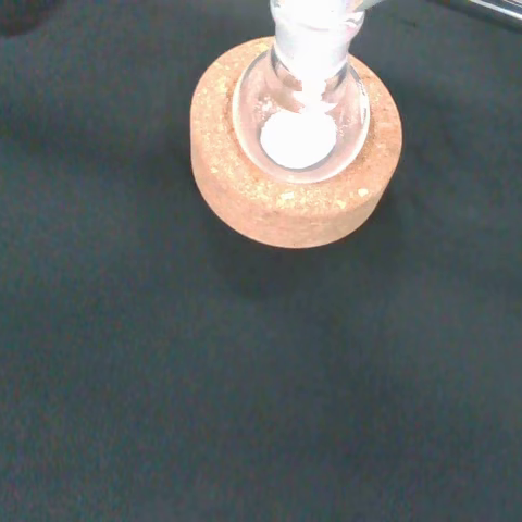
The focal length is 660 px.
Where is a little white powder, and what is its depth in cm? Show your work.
Position in the image: (299, 140)
Opposite edges: (261, 146), (336, 129)
Apparent span = √((336 - 261)² + (146 - 129)²) = 77 px
True span ≈ 2.8 cm
Depth = focal length · true span / apparent span = 660 · 2.8 / 77 = 24.0 cm
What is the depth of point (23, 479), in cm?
20.9
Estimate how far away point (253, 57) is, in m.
0.255
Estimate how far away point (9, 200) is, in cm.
24.3
